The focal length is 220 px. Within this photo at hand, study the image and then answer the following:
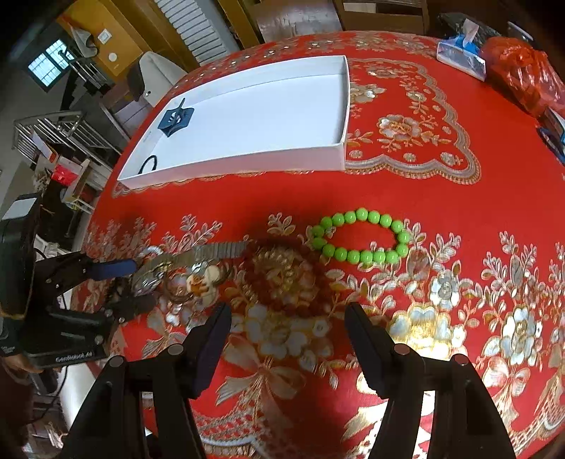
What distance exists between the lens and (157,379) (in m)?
0.057

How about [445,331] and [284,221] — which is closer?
[445,331]

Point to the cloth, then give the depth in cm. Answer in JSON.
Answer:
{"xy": [406, 142], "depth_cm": 17.0}

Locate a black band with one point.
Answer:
(148, 162)

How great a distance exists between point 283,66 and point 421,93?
20.5 cm

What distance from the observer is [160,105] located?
42.4cm

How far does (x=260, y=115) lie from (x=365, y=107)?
0.434 feet

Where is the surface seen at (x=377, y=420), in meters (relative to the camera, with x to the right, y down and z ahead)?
(0.064, 0.118, 0.107)

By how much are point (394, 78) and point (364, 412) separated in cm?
38.7

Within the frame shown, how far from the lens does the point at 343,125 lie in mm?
197

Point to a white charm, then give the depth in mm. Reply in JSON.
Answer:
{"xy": [203, 278], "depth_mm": 178}

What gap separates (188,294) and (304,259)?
110 mm

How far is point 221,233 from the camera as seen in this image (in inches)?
7.70

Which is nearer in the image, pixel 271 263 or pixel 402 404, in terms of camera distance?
pixel 402 404

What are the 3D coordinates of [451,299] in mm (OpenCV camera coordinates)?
(118, 35, 119)

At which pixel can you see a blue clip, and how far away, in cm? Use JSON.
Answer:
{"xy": [175, 119], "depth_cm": 28.0}

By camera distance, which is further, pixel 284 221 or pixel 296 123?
pixel 296 123

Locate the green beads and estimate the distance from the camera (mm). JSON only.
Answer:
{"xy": [360, 234], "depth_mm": 155}

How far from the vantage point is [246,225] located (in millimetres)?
190

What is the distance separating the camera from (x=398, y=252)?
13.7 centimetres

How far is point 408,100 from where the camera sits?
18.9cm

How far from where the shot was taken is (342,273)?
0.151 meters

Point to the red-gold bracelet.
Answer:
(286, 273)
